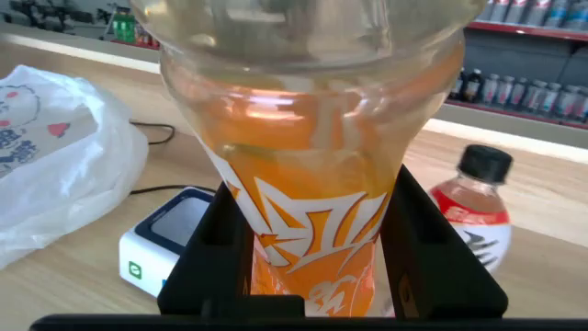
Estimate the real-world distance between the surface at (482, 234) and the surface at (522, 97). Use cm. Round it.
188 cm
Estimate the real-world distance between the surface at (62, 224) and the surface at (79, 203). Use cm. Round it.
3 cm
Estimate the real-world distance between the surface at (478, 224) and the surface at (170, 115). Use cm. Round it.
68 cm
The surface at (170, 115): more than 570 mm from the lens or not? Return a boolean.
True
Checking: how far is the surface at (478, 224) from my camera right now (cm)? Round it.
21 cm
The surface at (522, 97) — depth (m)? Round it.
1.65 m
